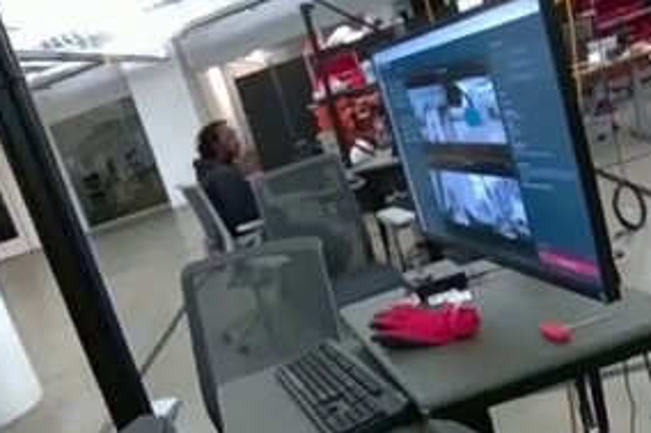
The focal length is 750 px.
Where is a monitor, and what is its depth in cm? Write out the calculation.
Location: (473, 76)
Endpoints: (458, 16), (526, 270)
Span in pixels = √((526 − 458)² + (270 − 16)²) = 263 px
Real span ≈ 40.7 cm
Depth = focal length × real span ÷ span in pixels = 750 × 40.7 ÷ 263 = 116.1 cm
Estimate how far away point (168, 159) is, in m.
5.540
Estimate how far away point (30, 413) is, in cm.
493.4
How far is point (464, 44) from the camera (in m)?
1.113
